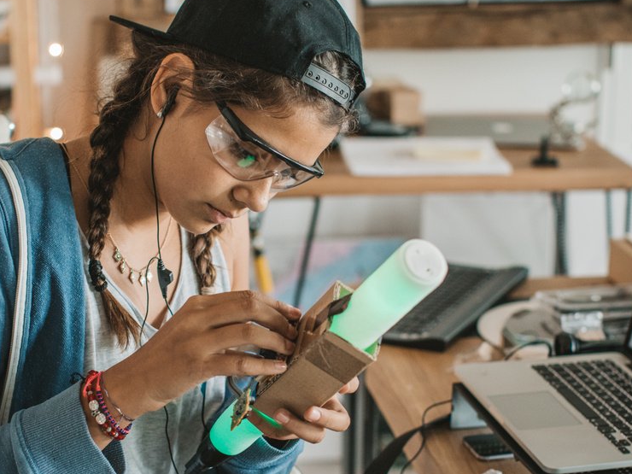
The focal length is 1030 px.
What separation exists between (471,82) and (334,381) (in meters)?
2.62

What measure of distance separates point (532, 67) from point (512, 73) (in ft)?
0.22

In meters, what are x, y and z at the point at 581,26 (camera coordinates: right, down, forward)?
(0.82, -0.65, 3.28)

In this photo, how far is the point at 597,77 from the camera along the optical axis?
3.47 m

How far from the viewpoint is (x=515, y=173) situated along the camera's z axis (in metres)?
2.65

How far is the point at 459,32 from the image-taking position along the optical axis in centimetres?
327

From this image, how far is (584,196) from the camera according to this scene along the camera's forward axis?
3.43 metres

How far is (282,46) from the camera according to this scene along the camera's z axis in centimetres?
106

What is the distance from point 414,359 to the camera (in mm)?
1715

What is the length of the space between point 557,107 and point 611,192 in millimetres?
661

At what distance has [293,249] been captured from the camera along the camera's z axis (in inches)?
133

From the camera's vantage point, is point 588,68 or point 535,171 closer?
point 535,171

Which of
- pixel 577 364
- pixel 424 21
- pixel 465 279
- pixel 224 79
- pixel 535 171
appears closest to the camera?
pixel 224 79

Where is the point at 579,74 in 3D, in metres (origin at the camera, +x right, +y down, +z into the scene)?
(0.83, -0.51, 3.34)

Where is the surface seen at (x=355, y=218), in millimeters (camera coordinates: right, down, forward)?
(133, -62, 3489)

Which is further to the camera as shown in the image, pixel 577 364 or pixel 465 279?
pixel 465 279

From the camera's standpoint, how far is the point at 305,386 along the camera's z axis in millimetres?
941

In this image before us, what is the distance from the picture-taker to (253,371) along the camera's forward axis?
3.12 ft

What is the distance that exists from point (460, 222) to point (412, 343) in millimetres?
1647

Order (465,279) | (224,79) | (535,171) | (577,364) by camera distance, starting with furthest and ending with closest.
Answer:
(535,171) > (465,279) > (577,364) > (224,79)

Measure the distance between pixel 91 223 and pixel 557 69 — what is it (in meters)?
2.50

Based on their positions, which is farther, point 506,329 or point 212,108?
point 506,329

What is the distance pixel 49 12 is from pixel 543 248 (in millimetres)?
1745
